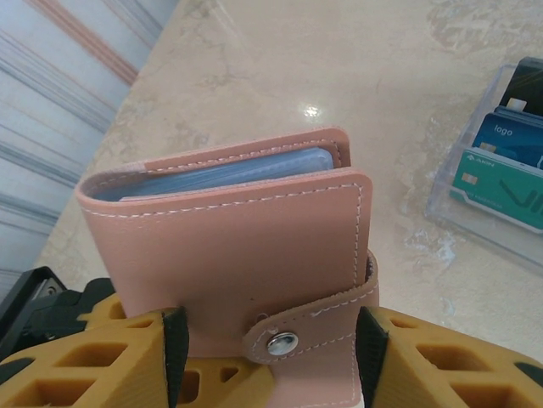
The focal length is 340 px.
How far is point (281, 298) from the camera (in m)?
0.093
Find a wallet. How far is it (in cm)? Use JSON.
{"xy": [266, 261], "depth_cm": 8.6}
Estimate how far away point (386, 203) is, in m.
0.318
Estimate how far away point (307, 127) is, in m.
0.388
